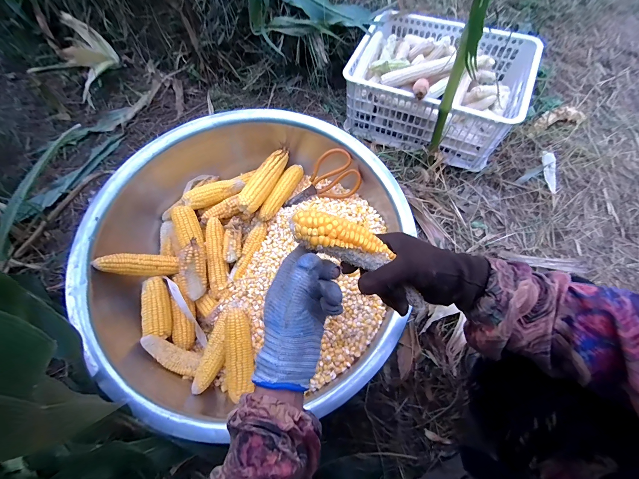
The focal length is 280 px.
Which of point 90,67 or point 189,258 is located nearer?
point 189,258

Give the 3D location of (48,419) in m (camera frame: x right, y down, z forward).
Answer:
(-0.278, 0.185, 0.285)

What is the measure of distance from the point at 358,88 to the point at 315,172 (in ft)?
0.938

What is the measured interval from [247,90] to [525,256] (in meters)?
1.003

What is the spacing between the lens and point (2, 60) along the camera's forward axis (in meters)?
1.307

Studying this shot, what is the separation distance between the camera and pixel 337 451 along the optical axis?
0.519m

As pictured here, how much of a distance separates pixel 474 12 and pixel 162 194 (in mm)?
767

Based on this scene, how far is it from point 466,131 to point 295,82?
578 mm

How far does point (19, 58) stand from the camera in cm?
128.8

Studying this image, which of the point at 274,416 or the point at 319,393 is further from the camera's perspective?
the point at 319,393

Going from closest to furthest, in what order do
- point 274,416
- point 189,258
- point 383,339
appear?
point 274,416, point 383,339, point 189,258

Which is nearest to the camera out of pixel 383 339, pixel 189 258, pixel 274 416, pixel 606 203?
pixel 274 416

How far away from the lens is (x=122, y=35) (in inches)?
41.41

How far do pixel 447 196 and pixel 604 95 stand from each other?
0.649m

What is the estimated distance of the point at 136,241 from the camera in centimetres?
67.0

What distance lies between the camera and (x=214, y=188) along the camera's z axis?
669mm

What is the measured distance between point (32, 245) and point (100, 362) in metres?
0.477

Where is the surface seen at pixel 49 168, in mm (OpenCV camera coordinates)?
(-881, -233, 907)

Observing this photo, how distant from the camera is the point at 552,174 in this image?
77.5 centimetres

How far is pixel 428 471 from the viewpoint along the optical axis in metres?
0.527

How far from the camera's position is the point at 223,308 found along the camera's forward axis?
568mm

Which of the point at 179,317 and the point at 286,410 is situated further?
the point at 179,317

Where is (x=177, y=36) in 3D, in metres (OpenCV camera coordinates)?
(-0.518, -0.739, 1.009)
